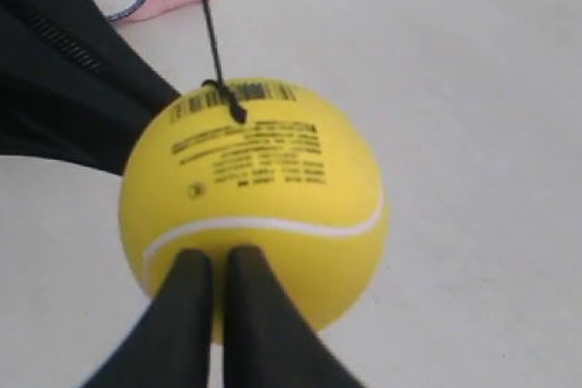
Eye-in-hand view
Does the robot need to move its hand up or down, as its camera sees things, to point at the ball at (253, 186)? Return JSON.
=> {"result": "up"}
